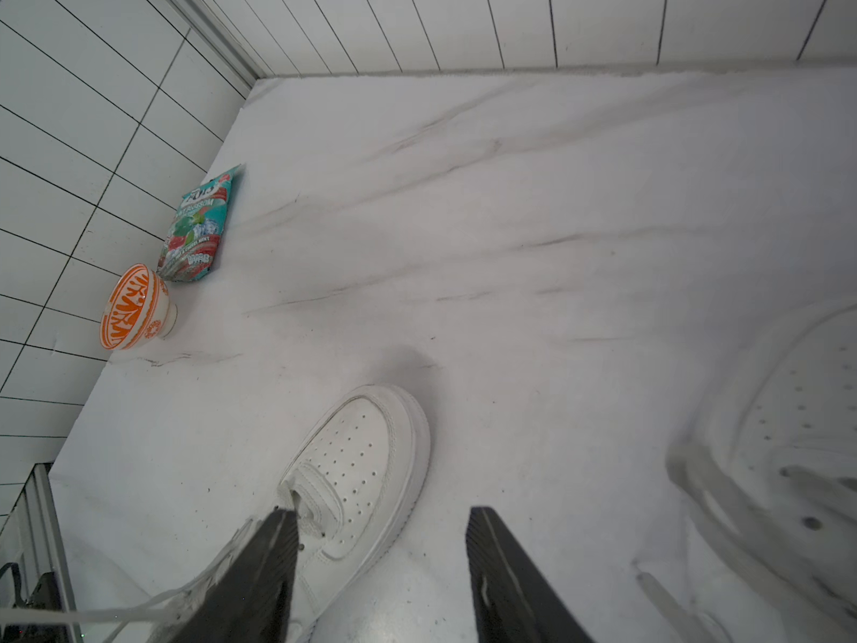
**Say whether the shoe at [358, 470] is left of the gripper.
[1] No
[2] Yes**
[2] Yes

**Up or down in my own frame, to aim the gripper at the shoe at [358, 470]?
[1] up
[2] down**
[2] down

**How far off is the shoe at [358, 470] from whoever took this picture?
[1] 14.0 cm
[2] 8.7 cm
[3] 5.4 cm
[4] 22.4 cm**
[4] 22.4 cm

